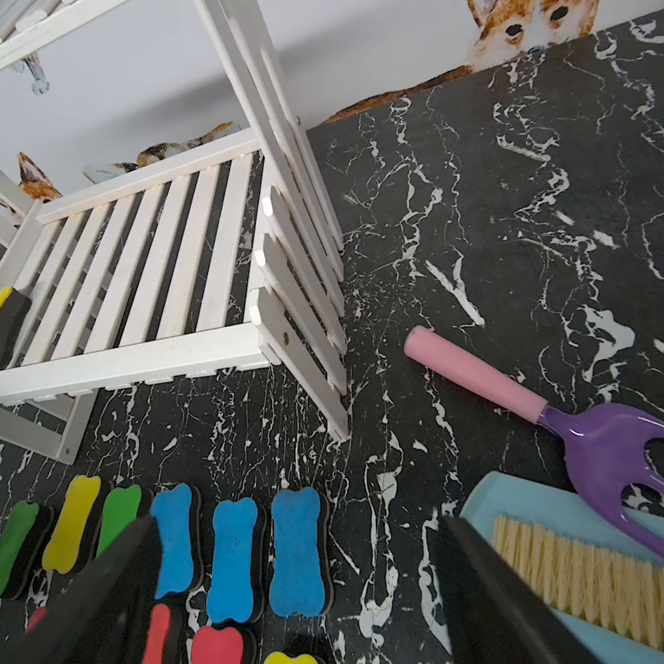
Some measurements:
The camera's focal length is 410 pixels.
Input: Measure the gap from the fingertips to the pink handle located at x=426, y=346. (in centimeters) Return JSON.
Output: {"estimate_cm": 23.8}
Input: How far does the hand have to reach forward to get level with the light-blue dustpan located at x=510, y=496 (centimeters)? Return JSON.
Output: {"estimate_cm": 12.0}
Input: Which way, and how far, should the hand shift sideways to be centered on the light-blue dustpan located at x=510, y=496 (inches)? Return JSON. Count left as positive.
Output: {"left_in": -5.1}
